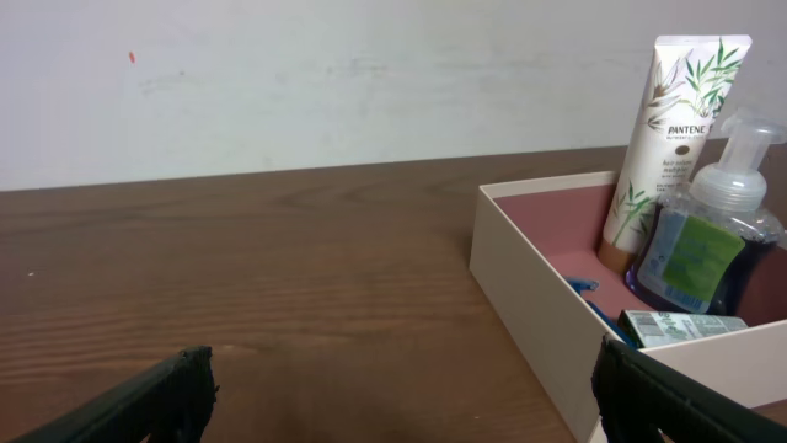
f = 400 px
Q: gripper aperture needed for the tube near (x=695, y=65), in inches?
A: 2.2 in.
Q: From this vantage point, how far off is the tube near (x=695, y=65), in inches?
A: 11.7 in.
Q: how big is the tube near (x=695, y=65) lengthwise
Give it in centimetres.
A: 20.9 cm.
